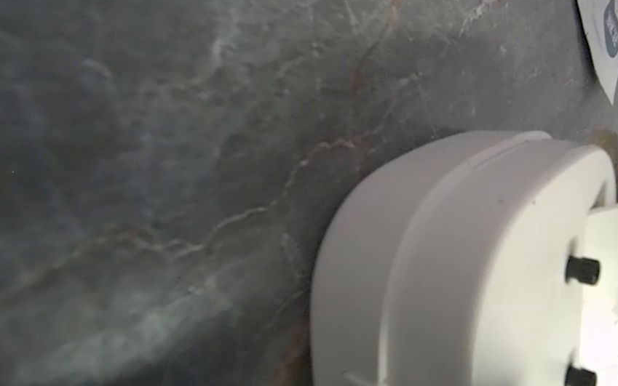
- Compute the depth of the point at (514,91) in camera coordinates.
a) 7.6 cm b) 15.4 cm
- b
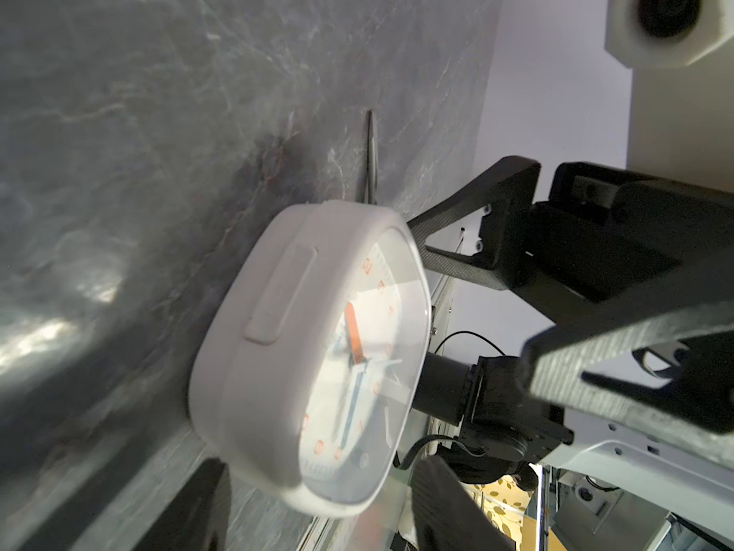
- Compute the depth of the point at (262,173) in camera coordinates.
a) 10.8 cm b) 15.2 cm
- a
